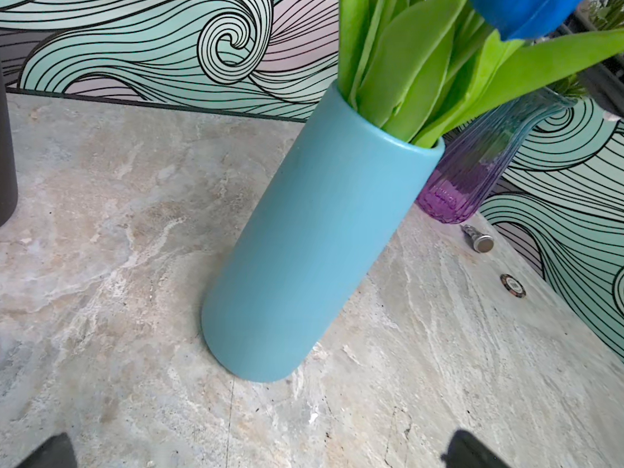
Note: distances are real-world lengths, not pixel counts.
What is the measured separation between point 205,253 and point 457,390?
30.0 cm

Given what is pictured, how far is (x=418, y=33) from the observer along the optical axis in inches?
5.36

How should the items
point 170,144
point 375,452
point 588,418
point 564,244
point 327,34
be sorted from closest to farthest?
1. point 375,452
2. point 170,144
3. point 588,418
4. point 327,34
5. point 564,244

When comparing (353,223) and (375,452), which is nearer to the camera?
(353,223)

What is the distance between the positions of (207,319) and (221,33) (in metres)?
0.416

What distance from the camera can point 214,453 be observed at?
268mm

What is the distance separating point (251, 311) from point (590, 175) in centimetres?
67.7

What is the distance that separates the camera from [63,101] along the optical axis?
0.424m

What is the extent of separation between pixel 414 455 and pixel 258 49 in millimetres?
545

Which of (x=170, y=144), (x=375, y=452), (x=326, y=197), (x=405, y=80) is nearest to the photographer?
(x=405, y=80)

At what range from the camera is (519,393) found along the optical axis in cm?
47.6

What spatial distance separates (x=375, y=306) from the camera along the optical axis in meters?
0.453

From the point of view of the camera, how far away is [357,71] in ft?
0.619

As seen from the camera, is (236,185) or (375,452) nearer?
(375,452)

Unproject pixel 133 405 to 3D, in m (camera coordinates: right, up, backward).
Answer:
(-0.131, -0.118, -0.260)

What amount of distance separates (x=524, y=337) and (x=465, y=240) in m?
0.165

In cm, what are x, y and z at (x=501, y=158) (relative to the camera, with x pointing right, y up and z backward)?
(27.5, 10.5, -60.6)

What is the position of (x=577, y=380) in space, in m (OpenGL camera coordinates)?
(0.340, -0.178, -0.547)

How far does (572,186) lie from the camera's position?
2.358 feet

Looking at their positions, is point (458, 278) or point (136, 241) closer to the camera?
point (136, 241)

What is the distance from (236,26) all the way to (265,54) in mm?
71

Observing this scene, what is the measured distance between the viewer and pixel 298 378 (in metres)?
0.341

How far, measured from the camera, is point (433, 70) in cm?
15.6
